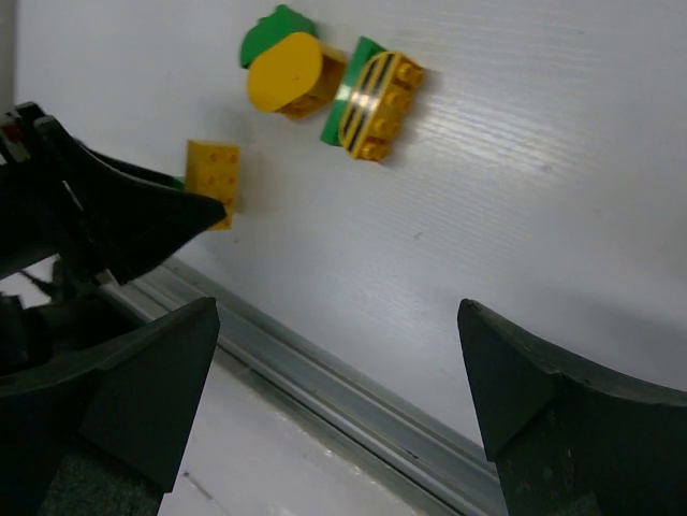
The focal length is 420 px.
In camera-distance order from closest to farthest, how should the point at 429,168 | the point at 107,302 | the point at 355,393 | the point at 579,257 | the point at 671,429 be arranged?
the point at 671,429
the point at 579,257
the point at 429,168
the point at 355,393
the point at 107,302

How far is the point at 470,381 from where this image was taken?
0.135m

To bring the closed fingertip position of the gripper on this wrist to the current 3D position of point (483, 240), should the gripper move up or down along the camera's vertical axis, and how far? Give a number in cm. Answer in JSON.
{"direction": "up", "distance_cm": 2.8}

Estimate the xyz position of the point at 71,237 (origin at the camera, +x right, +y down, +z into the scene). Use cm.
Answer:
(-15.9, -1.0, 23.5)

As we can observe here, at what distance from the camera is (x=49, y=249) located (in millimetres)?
242

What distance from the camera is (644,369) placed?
0.212m

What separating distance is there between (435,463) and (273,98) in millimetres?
270

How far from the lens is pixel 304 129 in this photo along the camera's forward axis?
301 mm

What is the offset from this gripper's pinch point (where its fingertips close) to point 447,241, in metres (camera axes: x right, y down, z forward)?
(0.063, -0.027, 0.108)

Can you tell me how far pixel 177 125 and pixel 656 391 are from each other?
0.388 m

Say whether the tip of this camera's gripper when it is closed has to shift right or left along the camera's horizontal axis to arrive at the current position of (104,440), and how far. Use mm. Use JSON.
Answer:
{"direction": "left", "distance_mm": 44}

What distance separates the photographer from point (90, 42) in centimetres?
42.2

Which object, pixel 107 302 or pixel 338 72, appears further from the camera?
pixel 107 302

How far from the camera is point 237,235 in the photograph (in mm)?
349

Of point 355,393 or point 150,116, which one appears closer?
point 355,393

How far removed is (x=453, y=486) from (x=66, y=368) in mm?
274

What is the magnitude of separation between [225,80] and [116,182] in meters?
0.139

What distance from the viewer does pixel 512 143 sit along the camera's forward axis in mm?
232

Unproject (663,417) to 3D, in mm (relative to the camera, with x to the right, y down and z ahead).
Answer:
(38, 20, 50)

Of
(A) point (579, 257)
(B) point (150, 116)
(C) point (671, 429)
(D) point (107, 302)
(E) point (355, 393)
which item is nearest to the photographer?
(C) point (671, 429)

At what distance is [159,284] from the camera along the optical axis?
0.419 metres

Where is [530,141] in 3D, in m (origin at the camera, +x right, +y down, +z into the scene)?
(0.096, -0.061, 0.227)

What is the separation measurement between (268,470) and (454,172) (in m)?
0.291

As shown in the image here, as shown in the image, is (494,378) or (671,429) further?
(494,378)

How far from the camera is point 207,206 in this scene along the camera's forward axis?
0.961ft

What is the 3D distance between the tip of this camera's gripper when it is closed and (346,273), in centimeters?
14.9

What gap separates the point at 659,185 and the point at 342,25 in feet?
0.681
